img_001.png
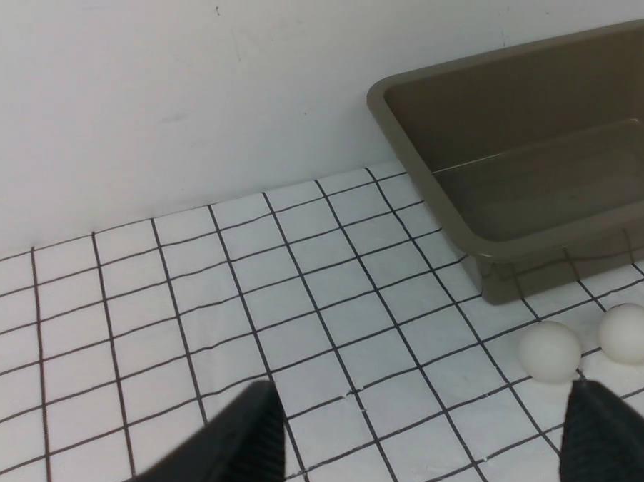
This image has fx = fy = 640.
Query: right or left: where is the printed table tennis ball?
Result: right
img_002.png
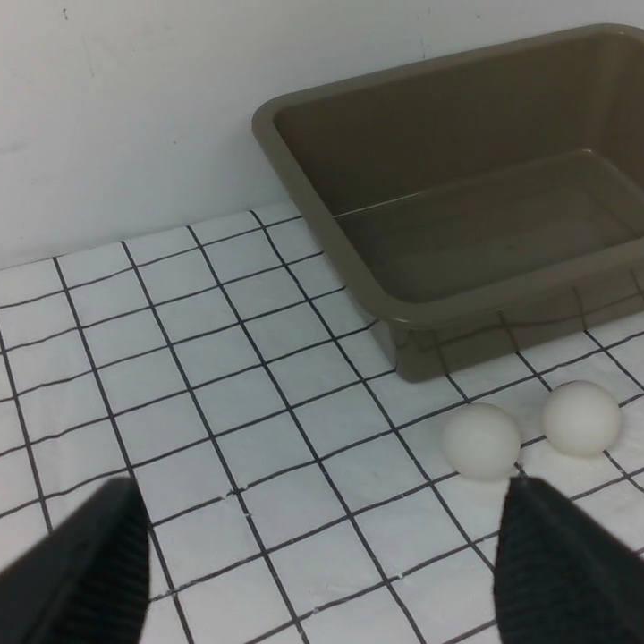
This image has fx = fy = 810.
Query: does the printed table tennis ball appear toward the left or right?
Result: right
